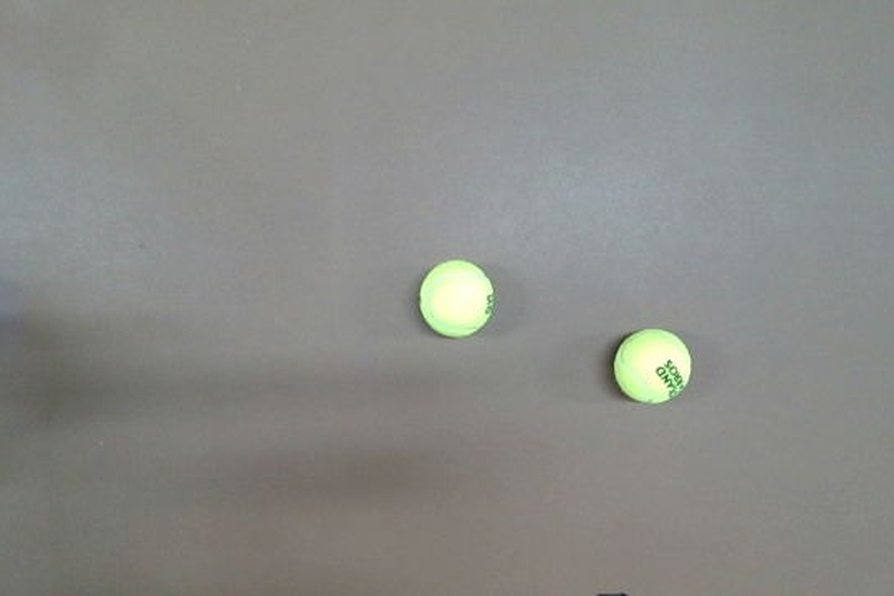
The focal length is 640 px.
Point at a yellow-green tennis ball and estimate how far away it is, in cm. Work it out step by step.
Pixel: (456, 300)
Edges: (456, 260), (456, 336)
Size in the image = 336 - 260 = 76 px
Real size ≈ 6.8 cm
Distance from the camera = focal length × real size / size in the image = 640 × 6.8 / 76 = 57.3 cm
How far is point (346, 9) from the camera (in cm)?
58.1
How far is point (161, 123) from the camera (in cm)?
60.4
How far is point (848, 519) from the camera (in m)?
0.635
